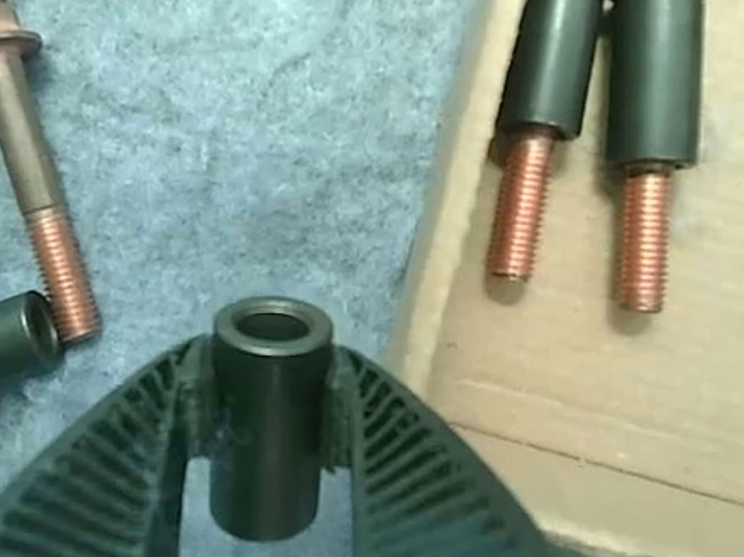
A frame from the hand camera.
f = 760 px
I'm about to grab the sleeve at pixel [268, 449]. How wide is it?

1.6 centimeters.

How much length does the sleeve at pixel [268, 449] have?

3.8 centimeters.

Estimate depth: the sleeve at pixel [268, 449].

11.1 centimeters.

